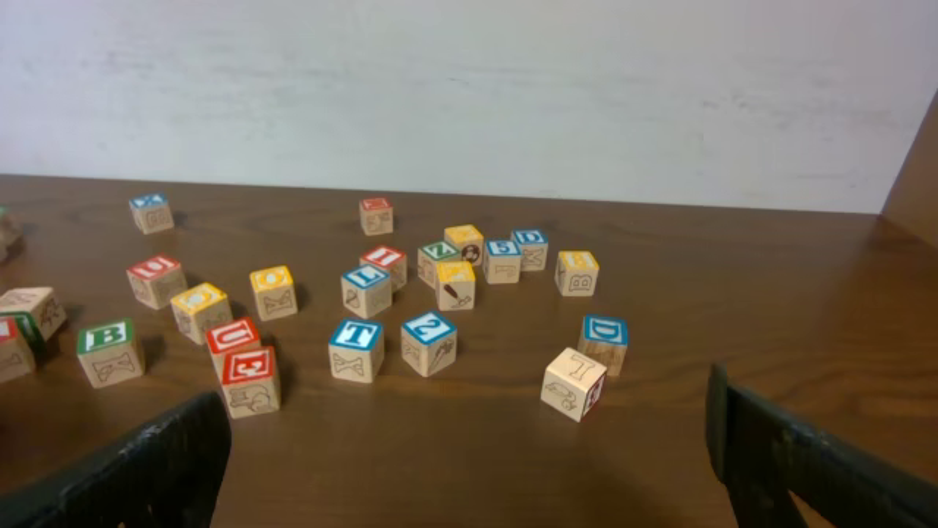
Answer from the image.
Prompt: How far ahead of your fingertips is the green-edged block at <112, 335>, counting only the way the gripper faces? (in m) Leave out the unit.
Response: 0.192

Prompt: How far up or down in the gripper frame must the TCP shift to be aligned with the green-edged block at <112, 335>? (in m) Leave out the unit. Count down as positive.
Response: 0.104

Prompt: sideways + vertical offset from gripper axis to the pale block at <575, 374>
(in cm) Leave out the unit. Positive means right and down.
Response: (7.0, 12.2)

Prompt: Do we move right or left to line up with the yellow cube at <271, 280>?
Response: left

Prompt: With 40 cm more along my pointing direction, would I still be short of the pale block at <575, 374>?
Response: No.

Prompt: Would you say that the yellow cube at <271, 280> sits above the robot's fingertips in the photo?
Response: Yes.

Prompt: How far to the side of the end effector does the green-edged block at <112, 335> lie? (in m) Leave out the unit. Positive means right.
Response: -0.237

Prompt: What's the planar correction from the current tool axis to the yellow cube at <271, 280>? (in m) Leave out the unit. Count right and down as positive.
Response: (-0.155, 0.099)

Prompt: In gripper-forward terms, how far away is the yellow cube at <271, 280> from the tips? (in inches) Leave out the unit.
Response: 10.4

